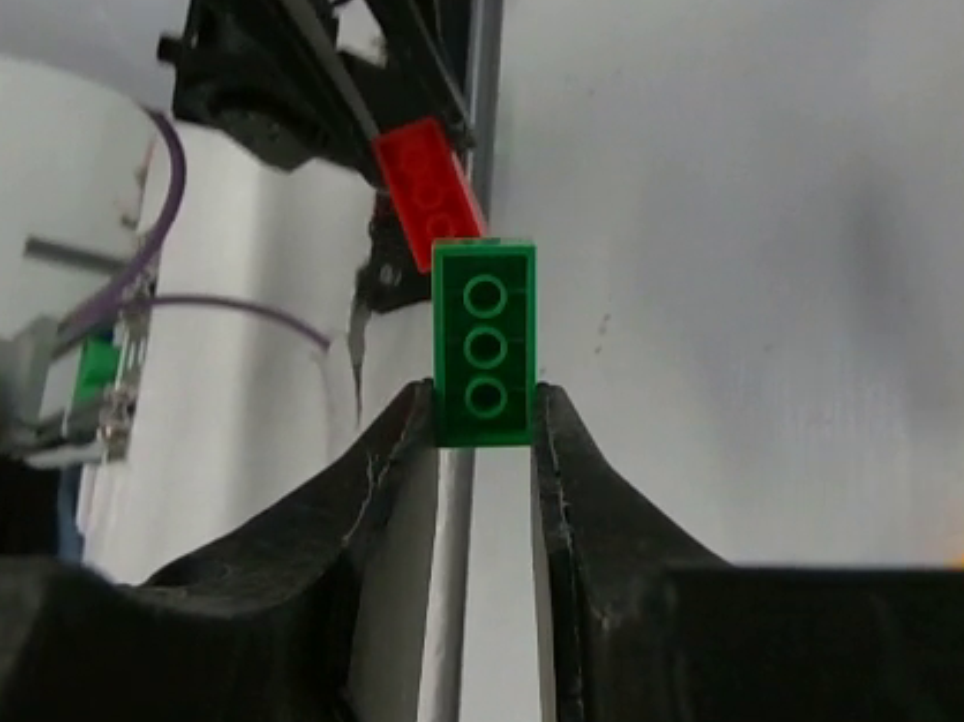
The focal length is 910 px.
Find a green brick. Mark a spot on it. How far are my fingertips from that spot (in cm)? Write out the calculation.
Where the fingertips would meet: at (486, 402), depth ≈ 14.9 cm
Green brick: at (483, 277), depth ≈ 14.4 cm
Ahead = object depth - fingertip depth = 14.4 - 14.9 = -0.5 cm
Right of the fingertips ≈ 0.0 cm
Down from the fingertips ≈ -2.0 cm
Distance = √(ahead² + right² + down²) = √((-0.5)² + 0.0² + (-2.0)²) = 2.1 cm
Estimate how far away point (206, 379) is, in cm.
73.0
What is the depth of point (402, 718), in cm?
9.1
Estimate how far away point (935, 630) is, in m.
0.03
